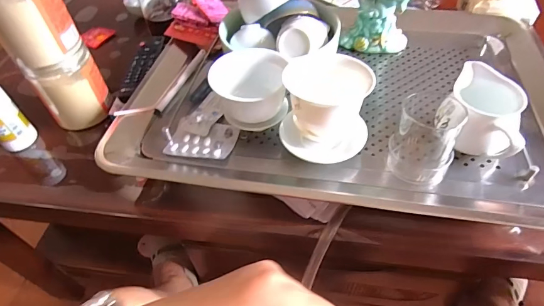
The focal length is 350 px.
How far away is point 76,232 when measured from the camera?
36.85 inches

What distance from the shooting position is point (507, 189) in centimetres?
38.2

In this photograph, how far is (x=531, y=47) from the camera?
495mm

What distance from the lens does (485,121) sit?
1.141 ft

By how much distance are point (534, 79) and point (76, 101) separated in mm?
617

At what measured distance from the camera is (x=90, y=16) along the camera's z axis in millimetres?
724

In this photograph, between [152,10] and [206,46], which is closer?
[206,46]

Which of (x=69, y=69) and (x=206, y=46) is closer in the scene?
(x=69, y=69)

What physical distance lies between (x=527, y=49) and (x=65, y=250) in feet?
3.420

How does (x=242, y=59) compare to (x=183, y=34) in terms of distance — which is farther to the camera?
(x=183, y=34)

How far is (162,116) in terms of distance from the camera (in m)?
0.466

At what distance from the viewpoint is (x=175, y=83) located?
49.5 cm

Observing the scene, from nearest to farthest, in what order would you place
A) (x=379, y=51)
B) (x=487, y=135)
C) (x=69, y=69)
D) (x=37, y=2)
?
(x=487, y=135) < (x=37, y=2) < (x=69, y=69) < (x=379, y=51)

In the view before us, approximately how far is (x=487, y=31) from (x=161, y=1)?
55.1 cm

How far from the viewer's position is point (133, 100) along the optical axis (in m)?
0.471

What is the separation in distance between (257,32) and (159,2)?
0.265 m

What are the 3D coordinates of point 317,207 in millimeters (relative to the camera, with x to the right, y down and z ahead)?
(52, 62, 399)

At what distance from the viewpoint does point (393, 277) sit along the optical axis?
58.7 centimetres

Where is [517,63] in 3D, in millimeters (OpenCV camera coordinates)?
(344, -126, 493)

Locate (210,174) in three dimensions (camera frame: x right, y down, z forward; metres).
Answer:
(-0.072, 0.025, 0.411)

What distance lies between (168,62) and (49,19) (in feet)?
0.527

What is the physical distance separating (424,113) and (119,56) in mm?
527

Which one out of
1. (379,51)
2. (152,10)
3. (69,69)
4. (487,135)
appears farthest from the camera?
(152,10)
